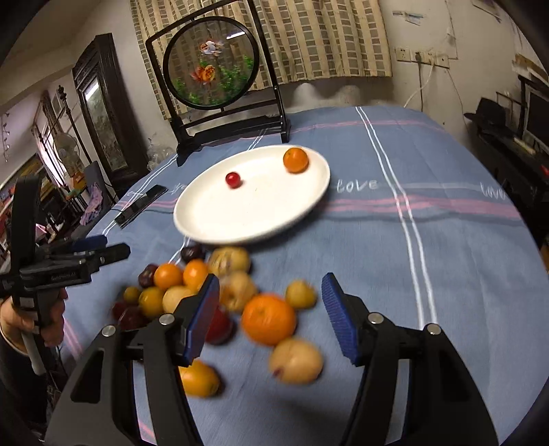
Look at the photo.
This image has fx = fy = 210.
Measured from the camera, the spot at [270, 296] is 16.8cm away.
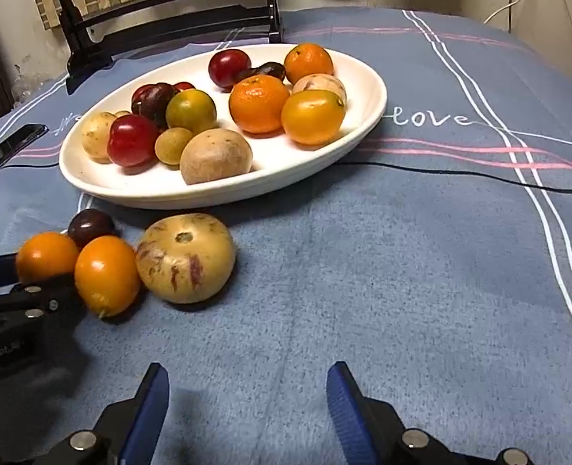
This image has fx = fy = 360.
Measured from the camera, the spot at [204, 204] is 18.5cm away.
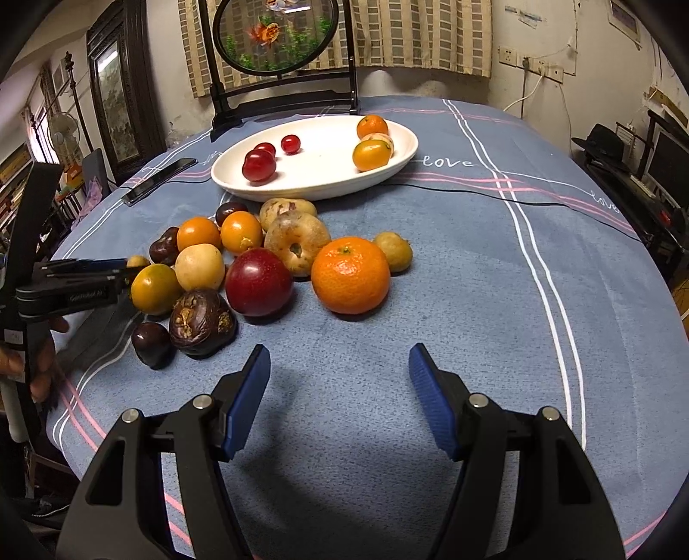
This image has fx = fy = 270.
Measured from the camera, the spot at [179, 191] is 32.2cm away.
